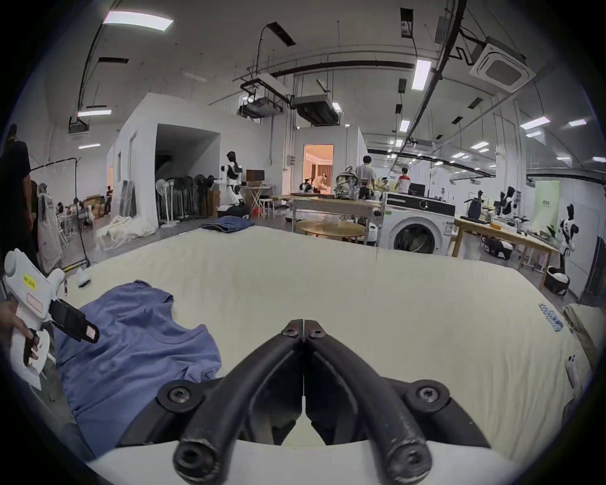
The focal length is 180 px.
Less than 20 metres between the lens and the surface at (366, 115)?
Answer: Yes
farther from camera: the surface at (168, 259) or the surface at (241, 212)? Tell me briefly.
Answer: It would be the surface at (241, 212).
So how far away from us is the surface at (418, 231) in this picture in metres? Tell me briefly.
Answer: Close to 1.24 metres.
Which one is more distant from the lens: the surface at (267, 168) or the surface at (216, 322)? Tell me briefly.
Answer: It's the surface at (267, 168).
